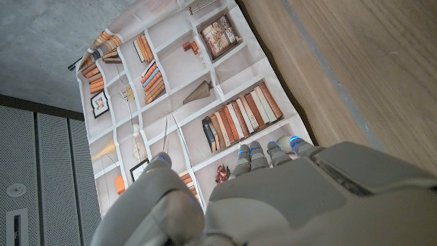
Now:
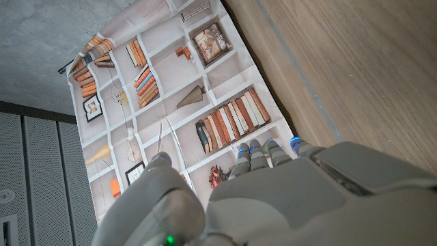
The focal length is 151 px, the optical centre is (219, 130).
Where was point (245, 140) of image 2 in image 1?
[254, 138]
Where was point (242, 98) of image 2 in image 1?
[252, 93]
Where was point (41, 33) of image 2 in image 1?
[52, 30]
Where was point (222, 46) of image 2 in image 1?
[231, 39]
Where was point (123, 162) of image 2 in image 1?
[129, 159]
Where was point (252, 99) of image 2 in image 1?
[262, 94]
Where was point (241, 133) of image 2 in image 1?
[250, 131]
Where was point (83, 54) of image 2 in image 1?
[92, 50]
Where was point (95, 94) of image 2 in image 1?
[102, 90]
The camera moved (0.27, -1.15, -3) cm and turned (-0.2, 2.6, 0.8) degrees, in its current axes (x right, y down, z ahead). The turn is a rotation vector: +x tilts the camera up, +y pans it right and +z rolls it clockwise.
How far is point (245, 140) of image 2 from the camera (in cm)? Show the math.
In image 1: (254, 138)
Lens distortion: small
With the camera's turn undone = (254, 138) rotated by (0.2, -2.6, -0.8) degrees = (247, 137)
Disparity in y = 137 - 140 = -3 px, too small to triangulate
Estimated depth: about 50.9 cm
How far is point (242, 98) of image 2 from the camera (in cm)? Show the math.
In image 1: (252, 93)
Lens distortion: small
With the camera's turn undone = (252, 93) rotated by (0.2, -2.6, -0.8) degrees = (244, 92)
Disparity in y = 92 - 98 = -6 px, too small to triangulate
Estimated depth: about 55.0 cm
